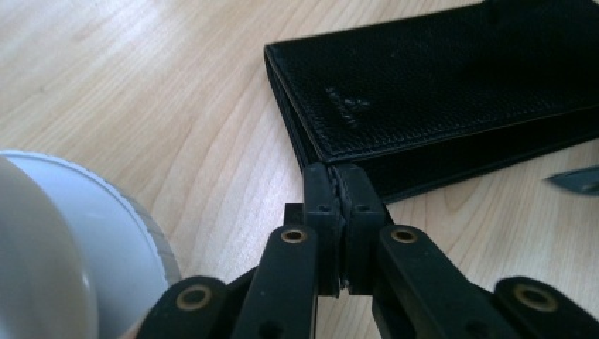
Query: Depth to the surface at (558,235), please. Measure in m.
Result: Close to 0.14 m.
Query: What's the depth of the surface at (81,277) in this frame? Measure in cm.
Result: Estimated at 8 cm.
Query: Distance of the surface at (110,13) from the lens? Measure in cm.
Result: Maybe 18 cm.
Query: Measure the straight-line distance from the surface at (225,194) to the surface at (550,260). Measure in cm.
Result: That's roughly 15 cm.
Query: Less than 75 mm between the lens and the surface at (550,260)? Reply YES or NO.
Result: NO
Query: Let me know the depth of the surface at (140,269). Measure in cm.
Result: Looks like 12 cm.
